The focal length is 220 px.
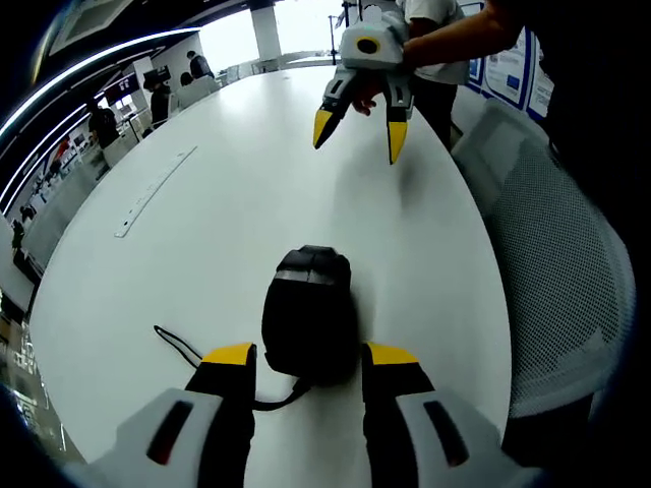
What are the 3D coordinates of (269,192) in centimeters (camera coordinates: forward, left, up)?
(28.4, 6.8, 7.5)

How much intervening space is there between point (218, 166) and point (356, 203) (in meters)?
0.272

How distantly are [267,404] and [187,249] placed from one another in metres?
0.203

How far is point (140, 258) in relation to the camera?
0.235 metres

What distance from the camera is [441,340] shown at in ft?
0.501

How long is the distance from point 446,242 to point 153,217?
43.9cm

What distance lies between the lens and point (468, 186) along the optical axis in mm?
302

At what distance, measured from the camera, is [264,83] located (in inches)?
36.64

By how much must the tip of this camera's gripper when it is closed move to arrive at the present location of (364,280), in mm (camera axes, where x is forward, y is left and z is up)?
(80, -40, 28)

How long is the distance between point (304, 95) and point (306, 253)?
2.440ft

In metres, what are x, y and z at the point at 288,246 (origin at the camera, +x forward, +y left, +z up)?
(0.226, 0.032, 0.001)

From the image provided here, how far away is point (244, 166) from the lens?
1.103 ft

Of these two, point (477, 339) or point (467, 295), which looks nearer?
point (477, 339)

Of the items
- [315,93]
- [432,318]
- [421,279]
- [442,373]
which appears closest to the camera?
[442,373]

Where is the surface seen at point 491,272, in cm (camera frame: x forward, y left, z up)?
(18.2, -19.5, -2.9)

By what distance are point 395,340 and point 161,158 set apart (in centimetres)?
67.7

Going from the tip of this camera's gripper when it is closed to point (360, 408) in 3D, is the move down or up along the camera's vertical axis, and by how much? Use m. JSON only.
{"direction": "down", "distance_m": 0.066}

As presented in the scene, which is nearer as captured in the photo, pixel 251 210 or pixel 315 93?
pixel 251 210

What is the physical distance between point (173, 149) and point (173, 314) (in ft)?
1.722

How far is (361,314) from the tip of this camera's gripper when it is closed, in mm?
70

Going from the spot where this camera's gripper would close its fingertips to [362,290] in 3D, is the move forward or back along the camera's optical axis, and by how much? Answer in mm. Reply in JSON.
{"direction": "forward", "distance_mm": 74}

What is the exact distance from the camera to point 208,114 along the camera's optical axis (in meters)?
0.655

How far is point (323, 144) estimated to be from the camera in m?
0.356

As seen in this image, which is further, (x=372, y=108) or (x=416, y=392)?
(x=372, y=108)

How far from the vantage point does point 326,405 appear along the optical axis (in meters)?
0.133

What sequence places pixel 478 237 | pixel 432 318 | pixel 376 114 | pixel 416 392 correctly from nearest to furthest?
pixel 416 392 < pixel 432 318 < pixel 478 237 < pixel 376 114

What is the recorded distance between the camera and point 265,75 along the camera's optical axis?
1234 millimetres
